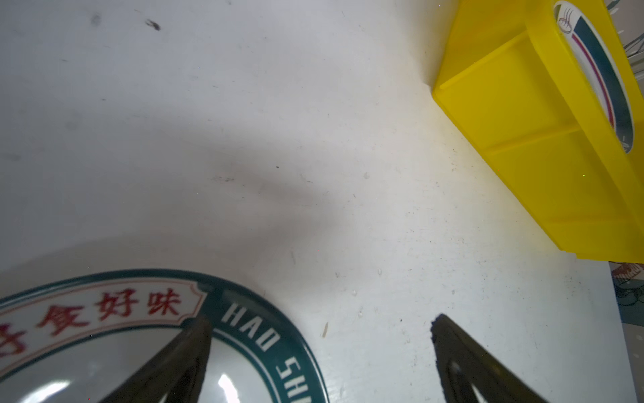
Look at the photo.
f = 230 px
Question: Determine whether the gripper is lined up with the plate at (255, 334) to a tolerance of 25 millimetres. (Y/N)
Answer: N

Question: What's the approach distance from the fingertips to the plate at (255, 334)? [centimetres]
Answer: 1.1

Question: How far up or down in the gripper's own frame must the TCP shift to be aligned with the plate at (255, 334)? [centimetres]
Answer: down 2.1

